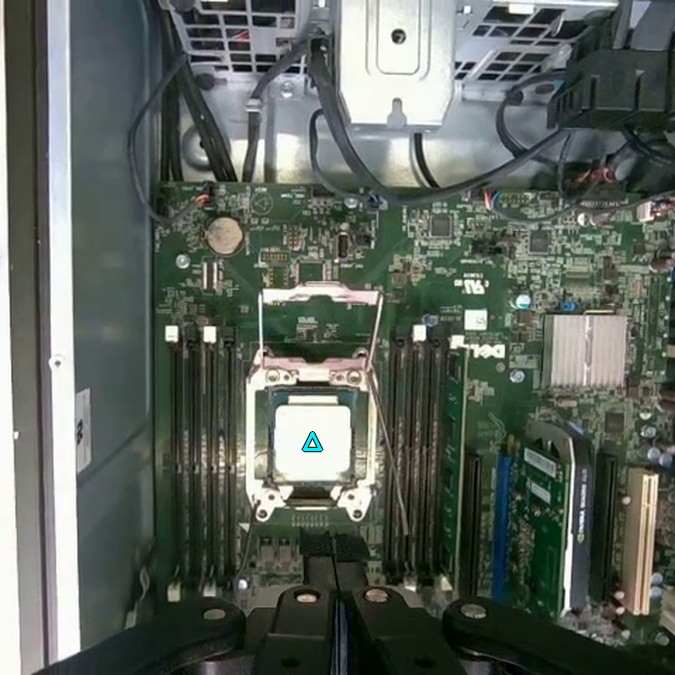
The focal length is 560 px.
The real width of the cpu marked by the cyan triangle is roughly 4.4 cm.
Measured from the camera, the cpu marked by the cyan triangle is 31.9 cm away.
